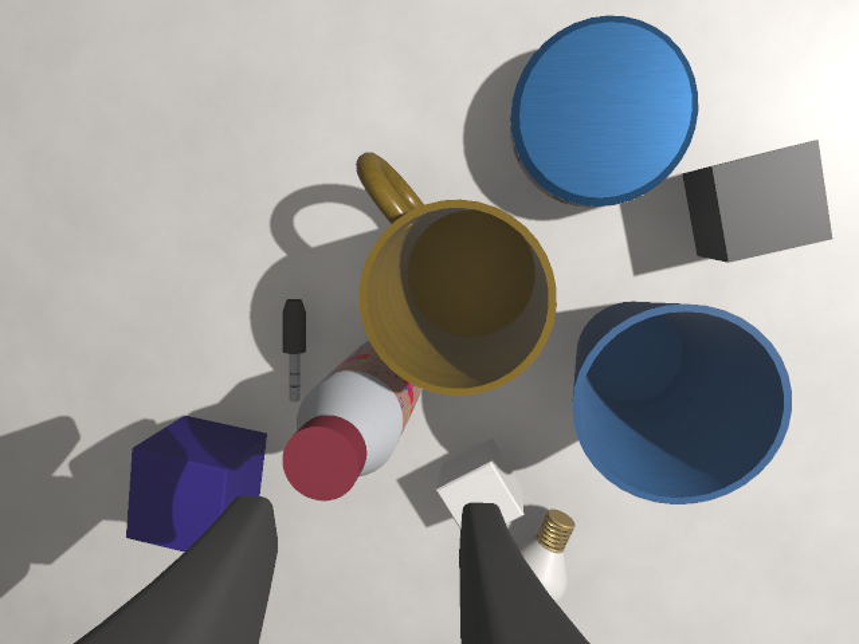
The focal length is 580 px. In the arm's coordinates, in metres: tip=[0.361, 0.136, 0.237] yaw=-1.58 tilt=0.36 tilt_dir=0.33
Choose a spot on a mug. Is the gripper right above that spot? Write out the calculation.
Mug: at (452, 289)
Going straight down, the gripper lands at: (458, 320)
Offset right in the image ≈ -0.003 m
Offset up in the image ≈ 0.017 m
Image right, in the arm's axes = (cos(yaw), sin(yaw)) = (cos(-1.58), sin(-1.58)) = (-0.009, -1.000)
Image up, in the arm's axes = (-sin(yaw), cos(yaw)) = (1.000, -0.009)
Move = offset right × image right + offset up × image up = -0.003 × (-0.009, -1.000) + 0.017 × (1.000, -0.009) = (0.017, 0.003) m
Target = tip + move = (0.361, 0.136) + (0.017, 0.003) = (0.378, 0.139) m
Distance to move = √(0.017² + 0.003²) = 0.017 m
Lined up (within 0.02 m)? 0.017 < 0.02, so yes
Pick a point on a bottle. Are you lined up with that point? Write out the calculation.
Bottle: at (348, 425)
Going straight down, the gripper lands at: (458, 320)
Offset right in the image ≈ -0.034 m
Offset up in the image ≈ -0.024 m
Image right, in the arm's axes = (cos(yaw), sin(yaw)) = (cos(-1.58), sin(-1.58)) = (-0.009, -1.000)
Image up, in the arm's axes = (-sin(yaw), cos(yaw)) = (1.000, -0.009)
Move = offset right × image right + offset up × image up = -0.034 × (-0.009, -1.000) + (-0.024) × (1.000, -0.009) = (-0.024, 0.034) m
Target = tip + move = (0.361, 0.136) + (-0.024, 0.034) = (0.337, 0.170) m
Distance to move = √((-0.024)² + 0.034²) = 0.042 m
Lined up (within 0.02 m)? 0.042 ≥ 0.02, so no
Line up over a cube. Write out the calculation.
Cube: at (759, 204)
Going straight down, the gripper lands at: (458, 320)
Offset right in the image ≈ 0.134 m
Offset up in the image ≈ 0.066 m
Image right, in the arm's axes = (cos(yaw), sin(yaw)) = (cos(-1.58), sin(-1.58)) = (-0.009, -1.000)
Image up, in the arm's axes = (-sin(yaw), cos(yaw)) = (1.000, -0.009)
Move = offset right × image right + offset up × image up = 0.134 × (-0.009, -1.000) + 0.066 × (1.000, -0.009) = (0.065, -0.135) m
Target = tip + move = (0.361, 0.136) + (0.065, -0.135) = (0.426, 0.001) m
Distance to move = √(0.065² + (-0.135)²) = 0.150 m
Lined up to begin with (within 0.02 m)? 0.150 ≥ 0.02, so no
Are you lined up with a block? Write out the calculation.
Block: at (479, 482)
Going straight down, the gripper lands at: (458, 320)
Offset right in the image ≈ 0.017 m
Offset up in the image ≈ -0.082 m
Image right, in the arm's axes = (cos(yaw), sin(yaw)) = (cos(-1.58), sin(-1.58)) = (-0.009, -1.000)
Image up, in the arm's axes = (-sin(yaw), cos(yaw)) = (1.000, -0.009)
Move = offset right × image right + offset up × image up = 0.017 × (-0.009, -1.000) + (-0.082) × (1.000, -0.009) = (-0.082, -0.016) m
Target = tip + move = (0.361, 0.136) + (-0.082, -0.016) = (0.279, 0.120) m
Distance to move = √((-0.082)² + (-0.016)²) = 0.084 m
Lined up (within 0.02 m)? 0.084 ≥ 0.02, so no
